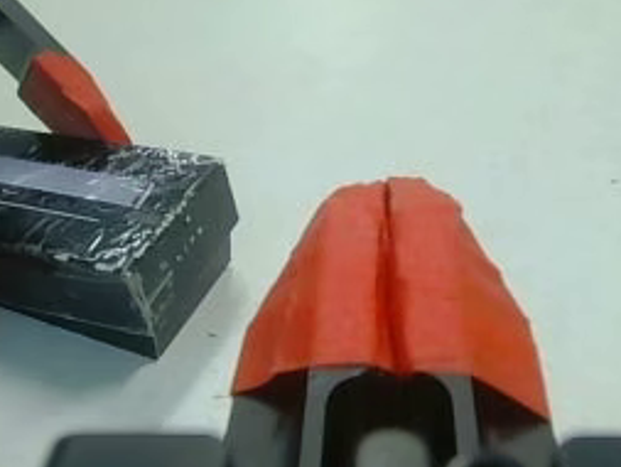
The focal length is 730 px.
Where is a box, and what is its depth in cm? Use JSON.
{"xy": [92, 237], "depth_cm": 20.4}
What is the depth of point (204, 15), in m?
0.392
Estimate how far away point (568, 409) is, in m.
0.222
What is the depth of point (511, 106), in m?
0.355
